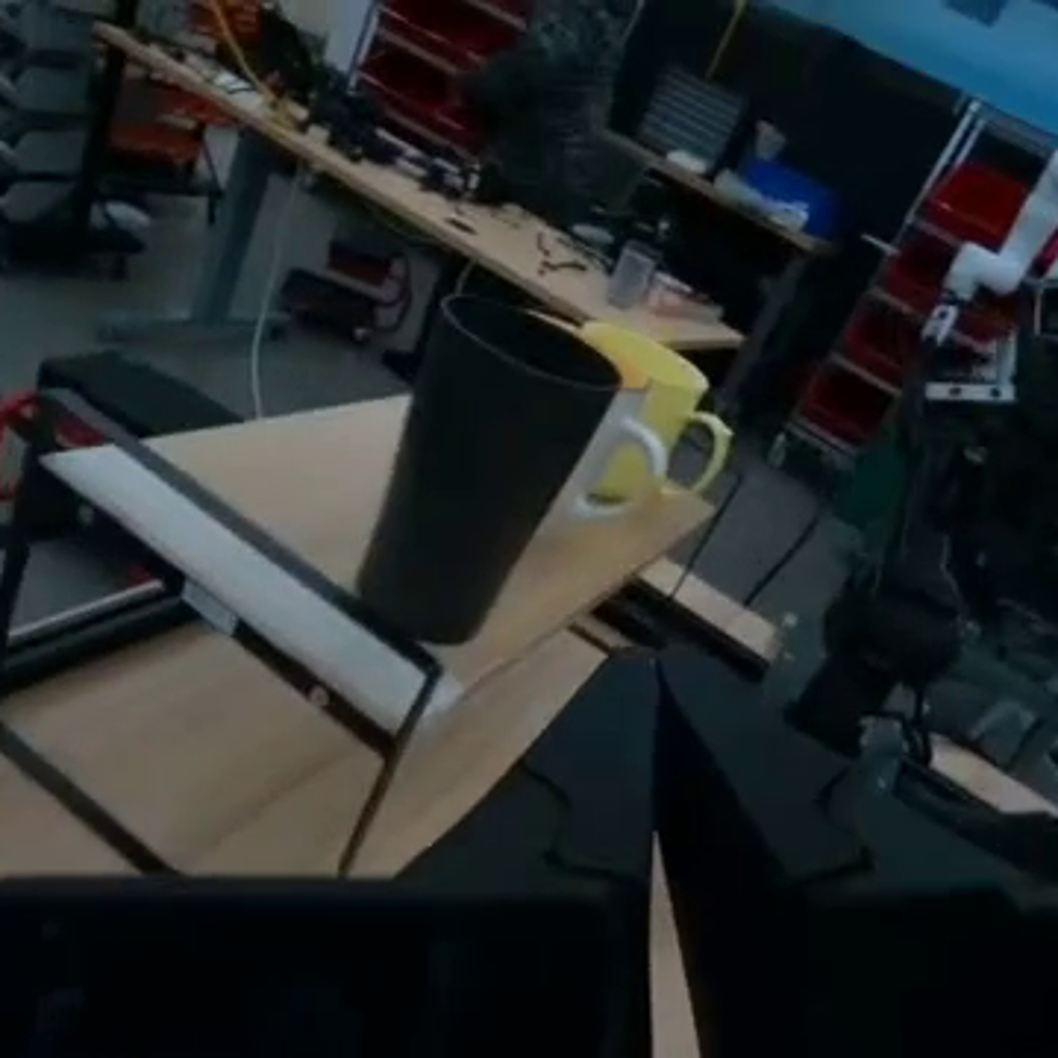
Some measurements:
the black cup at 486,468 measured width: 0.062 m
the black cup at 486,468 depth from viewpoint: 0.360 m
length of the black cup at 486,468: 0.139 m
